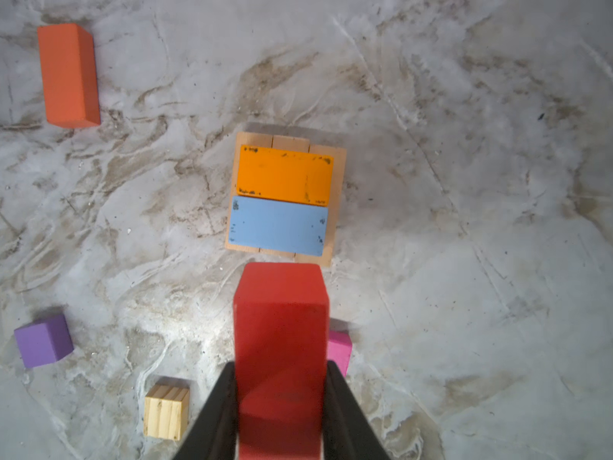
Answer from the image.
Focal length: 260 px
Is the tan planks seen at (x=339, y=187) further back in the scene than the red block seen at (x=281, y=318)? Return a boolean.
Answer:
True
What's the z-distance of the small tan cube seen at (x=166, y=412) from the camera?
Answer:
18.5 centimeters.
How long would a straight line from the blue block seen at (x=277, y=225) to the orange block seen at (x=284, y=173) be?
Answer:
3.0 centimeters.
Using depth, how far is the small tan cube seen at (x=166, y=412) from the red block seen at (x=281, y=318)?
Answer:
17.8 centimeters.
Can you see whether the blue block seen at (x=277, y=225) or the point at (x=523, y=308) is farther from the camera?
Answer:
The point at (x=523, y=308).
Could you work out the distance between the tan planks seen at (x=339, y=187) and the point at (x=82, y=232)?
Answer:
19.8 centimeters.
